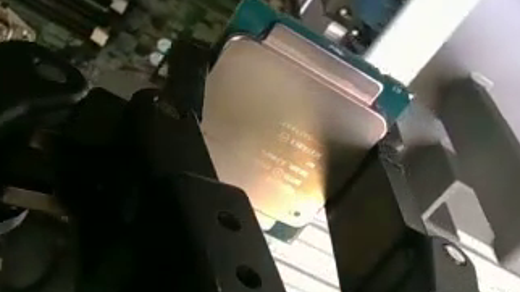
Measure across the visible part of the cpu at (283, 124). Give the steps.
Actual size ~ 4.0 cm
Opposite edges: (207, 75), (353, 170)
Apparent size = sqrt((353 - 207)**2 + (170 - 75)**2) = 174 px
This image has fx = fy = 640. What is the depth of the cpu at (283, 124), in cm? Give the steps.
Depth = focal length * actual size / apparent size = 640 * 4.0 / 174 = 14.7 cm
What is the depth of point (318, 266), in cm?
45.8
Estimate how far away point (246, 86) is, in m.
0.139
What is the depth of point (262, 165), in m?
0.147
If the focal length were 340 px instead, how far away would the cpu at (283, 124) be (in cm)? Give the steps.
Depth = focal length * actual size / apparent size = 340 * 4.0 / 174 = 7.8 cm
